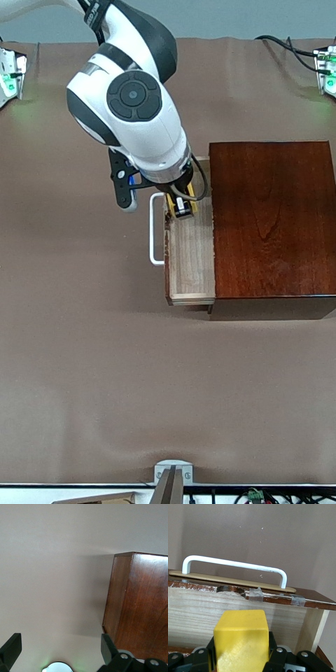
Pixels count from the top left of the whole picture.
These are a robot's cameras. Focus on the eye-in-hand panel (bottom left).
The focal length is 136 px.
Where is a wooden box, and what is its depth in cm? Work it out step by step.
Position in the image: (145, 609)
Endpoints: (139, 658), (151, 554)
Size in the image = √((151 − 139)² + (658 − 554)²) = 105 px
Real size ≈ 33.8 cm
Distance = focal length × real size ÷ size in the image = 136 × 33.8 ÷ 105 = 43.8 cm
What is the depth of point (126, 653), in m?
0.14
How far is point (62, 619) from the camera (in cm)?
66.9
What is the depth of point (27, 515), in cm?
57.7
